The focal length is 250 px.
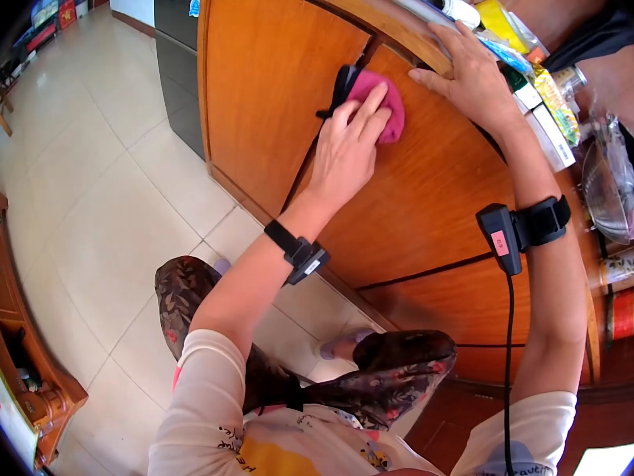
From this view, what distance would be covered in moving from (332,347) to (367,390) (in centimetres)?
29.5

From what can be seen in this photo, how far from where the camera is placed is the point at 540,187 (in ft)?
0.442

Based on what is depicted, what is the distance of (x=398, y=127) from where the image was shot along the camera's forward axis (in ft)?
0.828

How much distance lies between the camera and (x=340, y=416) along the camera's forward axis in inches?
14.97

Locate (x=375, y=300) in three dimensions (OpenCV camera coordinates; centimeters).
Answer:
(20.2, 21.5, 80.8)

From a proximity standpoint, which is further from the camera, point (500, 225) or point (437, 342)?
point (437, 342)

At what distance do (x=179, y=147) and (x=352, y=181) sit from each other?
2.730 feet

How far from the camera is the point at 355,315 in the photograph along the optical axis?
89.9cm

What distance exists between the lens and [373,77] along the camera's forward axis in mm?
235

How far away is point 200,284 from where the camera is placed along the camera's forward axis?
36.3 centimetres

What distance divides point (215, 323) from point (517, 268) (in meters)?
0.326

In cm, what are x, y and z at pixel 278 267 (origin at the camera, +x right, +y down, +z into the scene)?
(-4.8, 3.6, 29.9)

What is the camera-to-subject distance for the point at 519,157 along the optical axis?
142mm

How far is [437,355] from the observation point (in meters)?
0.458

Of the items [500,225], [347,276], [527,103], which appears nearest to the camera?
[500,225]

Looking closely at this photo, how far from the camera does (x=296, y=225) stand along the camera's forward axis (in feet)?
0.970

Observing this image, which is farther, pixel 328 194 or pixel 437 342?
pixel 437 342

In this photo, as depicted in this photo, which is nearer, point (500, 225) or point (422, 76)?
point (500, 225)

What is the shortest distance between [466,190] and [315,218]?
0.207 meters

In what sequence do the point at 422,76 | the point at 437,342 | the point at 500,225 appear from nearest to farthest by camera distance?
the point at 500,225, the point at 422,76, the point at 437,342

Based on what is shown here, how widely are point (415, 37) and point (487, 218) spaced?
198mm

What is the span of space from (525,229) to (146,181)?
1082 mm

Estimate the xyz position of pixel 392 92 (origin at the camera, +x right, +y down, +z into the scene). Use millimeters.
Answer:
(87, -173, 242)
